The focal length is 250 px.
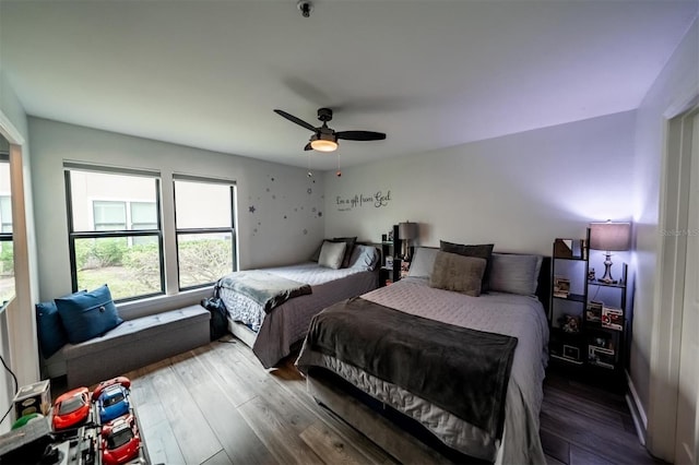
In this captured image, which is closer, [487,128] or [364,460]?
[364,460]

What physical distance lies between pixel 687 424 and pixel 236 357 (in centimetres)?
326

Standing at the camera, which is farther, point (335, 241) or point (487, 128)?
point (335, 241)

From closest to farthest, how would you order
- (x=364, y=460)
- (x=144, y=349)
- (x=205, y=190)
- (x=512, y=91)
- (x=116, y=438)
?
(x=116, y=438) → (x=364, y=460) → (x=512, y=91) → (x=144, y=349) → (x=205, y=190)

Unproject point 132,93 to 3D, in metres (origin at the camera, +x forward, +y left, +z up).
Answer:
(1.88, 1.62, 1.04)

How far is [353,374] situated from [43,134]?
3.44 m

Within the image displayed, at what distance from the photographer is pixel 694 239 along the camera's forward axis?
4.43 ft

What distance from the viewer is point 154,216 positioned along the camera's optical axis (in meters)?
3.04

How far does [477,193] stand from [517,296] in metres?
1.29

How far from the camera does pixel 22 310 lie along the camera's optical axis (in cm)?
185

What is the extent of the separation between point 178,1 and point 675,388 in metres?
3.24

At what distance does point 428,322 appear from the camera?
180 centimetres

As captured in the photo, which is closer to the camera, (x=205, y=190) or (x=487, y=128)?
(x=487, y=128)

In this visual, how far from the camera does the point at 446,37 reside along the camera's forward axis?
4.31ft

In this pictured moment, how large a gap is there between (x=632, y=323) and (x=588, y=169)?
4.60 feet

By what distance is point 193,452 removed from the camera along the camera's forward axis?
1.56 metres

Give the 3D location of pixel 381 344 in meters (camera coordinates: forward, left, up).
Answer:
(1.59, -0.20, -0.70)

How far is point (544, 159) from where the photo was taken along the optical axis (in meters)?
2.66

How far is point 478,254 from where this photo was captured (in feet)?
8.78

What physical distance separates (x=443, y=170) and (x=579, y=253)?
169 cm

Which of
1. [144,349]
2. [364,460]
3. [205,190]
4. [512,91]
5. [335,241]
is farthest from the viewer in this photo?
[335,241]

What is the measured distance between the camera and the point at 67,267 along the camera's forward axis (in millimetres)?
2461

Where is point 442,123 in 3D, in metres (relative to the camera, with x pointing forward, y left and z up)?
(2.49, -0.92, 1.07)
